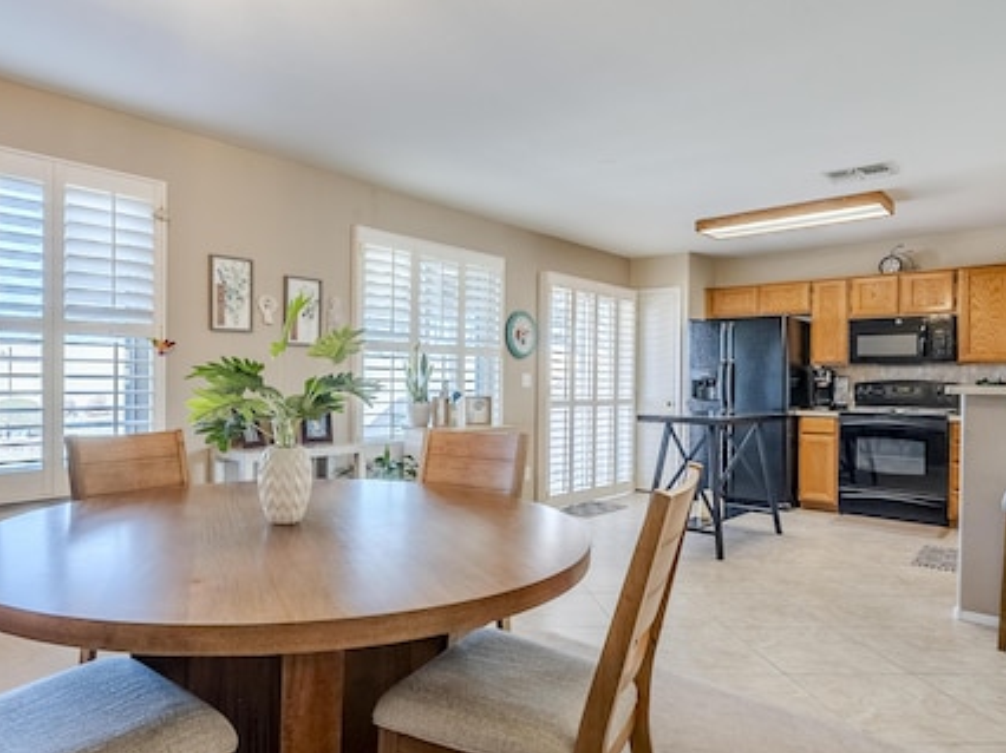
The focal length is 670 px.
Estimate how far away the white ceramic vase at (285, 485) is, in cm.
167.2
